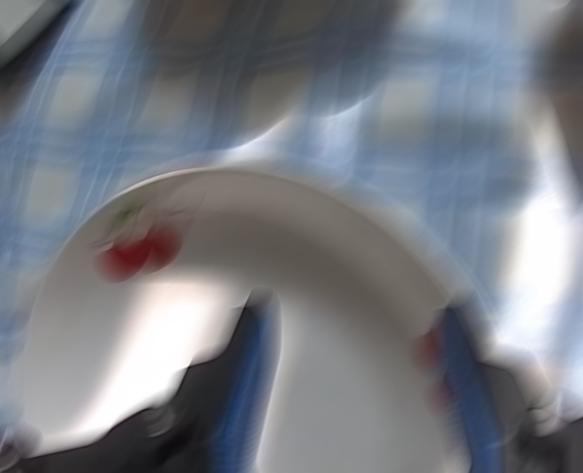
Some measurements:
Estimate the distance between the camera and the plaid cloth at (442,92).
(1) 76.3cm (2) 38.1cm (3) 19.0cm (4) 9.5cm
3

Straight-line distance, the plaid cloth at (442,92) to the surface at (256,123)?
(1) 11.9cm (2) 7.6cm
2

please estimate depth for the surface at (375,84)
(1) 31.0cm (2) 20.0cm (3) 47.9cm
2

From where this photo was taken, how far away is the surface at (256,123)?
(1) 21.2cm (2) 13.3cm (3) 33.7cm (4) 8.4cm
1

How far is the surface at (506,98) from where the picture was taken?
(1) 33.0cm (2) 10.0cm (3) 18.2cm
3

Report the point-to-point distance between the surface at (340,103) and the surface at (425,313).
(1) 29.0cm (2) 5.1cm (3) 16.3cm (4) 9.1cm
4

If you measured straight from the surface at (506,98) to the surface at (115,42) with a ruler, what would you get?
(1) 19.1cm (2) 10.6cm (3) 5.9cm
1

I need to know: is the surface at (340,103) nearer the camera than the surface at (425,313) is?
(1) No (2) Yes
1

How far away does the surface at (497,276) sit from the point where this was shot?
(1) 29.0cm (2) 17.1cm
2

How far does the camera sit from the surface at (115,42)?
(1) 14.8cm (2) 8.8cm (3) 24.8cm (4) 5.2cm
3

